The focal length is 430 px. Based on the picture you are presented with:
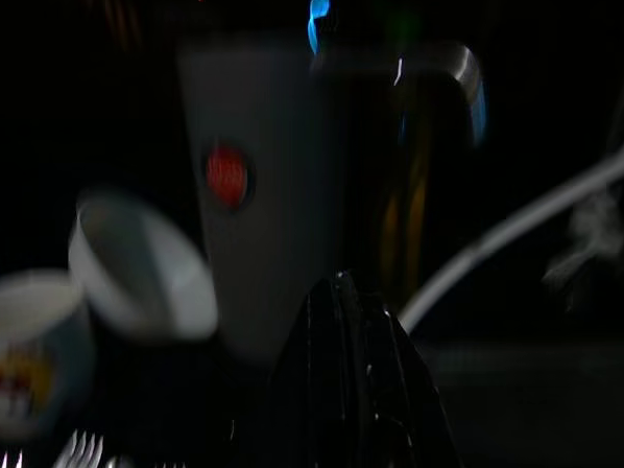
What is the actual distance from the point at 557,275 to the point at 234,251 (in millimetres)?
290

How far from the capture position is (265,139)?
0.27 metres

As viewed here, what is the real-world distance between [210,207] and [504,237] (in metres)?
0.21

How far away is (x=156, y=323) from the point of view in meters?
0.32

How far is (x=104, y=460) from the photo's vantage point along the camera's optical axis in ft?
0.73

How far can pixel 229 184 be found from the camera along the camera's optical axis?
0.931ft

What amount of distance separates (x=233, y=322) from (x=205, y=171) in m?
0.12

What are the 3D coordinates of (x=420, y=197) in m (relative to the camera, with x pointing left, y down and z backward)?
(-0.088, -0.030, -0.346)

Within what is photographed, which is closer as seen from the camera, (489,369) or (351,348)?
(351,348)

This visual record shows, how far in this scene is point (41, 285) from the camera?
0.30 m

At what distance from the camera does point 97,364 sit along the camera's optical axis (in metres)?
0.31

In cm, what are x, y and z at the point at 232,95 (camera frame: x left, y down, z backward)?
(5.0, -8.6, -26.1)

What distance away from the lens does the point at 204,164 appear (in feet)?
0.95

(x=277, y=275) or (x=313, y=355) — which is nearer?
(x=313, y=355)

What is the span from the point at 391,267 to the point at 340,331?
11.59 inches

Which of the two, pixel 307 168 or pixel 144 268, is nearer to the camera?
pixel 307 168

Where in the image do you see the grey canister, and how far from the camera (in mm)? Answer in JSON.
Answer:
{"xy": [260, 184], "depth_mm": 280}

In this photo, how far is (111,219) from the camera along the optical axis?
362mm
